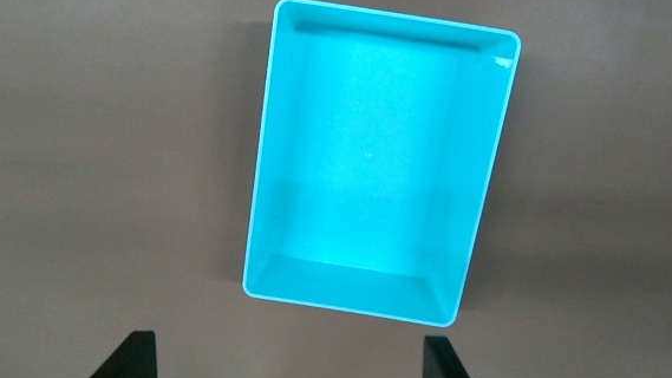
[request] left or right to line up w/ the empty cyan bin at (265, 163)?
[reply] left
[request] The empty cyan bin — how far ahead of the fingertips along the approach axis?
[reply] 34.5 cm
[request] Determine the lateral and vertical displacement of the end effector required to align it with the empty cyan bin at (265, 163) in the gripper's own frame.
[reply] left 5.0 cm and up 3.5 cm
